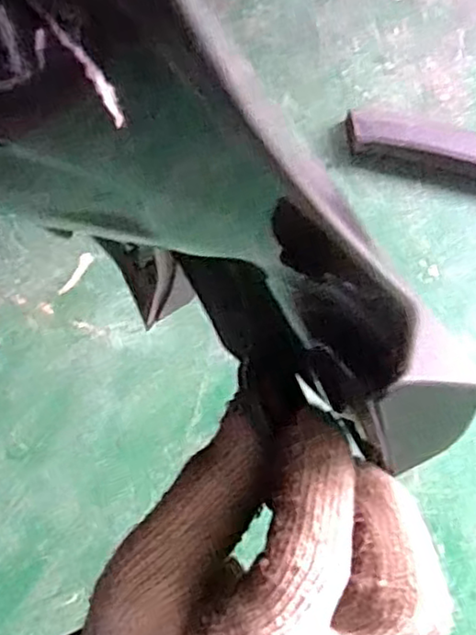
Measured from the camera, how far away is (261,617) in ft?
0.571

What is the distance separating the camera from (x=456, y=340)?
1264 millimetres

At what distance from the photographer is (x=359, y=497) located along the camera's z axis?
0.195 meters

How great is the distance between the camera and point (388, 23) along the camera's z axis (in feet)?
5.220

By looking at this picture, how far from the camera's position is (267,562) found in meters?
0.175

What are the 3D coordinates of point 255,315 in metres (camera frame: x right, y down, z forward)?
(0.008, 0.000, 0.264)

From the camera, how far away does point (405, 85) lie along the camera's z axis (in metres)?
1.501

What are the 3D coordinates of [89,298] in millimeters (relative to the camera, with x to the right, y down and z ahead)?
(-294, -37, 1389)

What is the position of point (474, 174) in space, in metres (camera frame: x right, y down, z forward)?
(0.504, -0.303, 1.338)

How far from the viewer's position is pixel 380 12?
161.4 cm

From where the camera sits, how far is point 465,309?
128.8cm

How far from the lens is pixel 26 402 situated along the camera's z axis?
1311 millimetres
